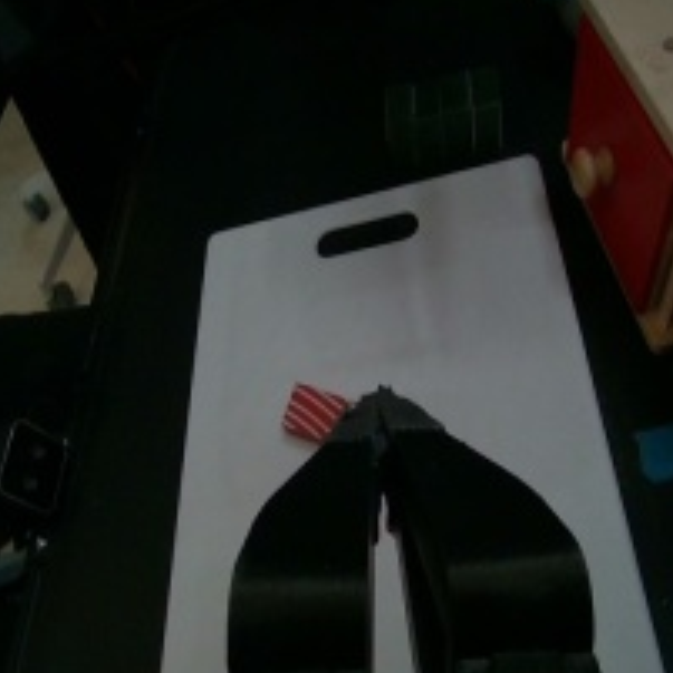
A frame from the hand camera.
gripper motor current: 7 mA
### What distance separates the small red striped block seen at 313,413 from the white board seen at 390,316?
around 81 mm

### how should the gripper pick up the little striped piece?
gently, by its opposite sides

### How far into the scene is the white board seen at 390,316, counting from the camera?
around 385 mm

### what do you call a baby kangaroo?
a joey

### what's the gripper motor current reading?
7 mA

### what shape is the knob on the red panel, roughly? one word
round

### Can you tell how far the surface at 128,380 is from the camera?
around 426 mm

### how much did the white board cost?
can't tell from a photo

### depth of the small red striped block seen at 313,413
around 350 mm

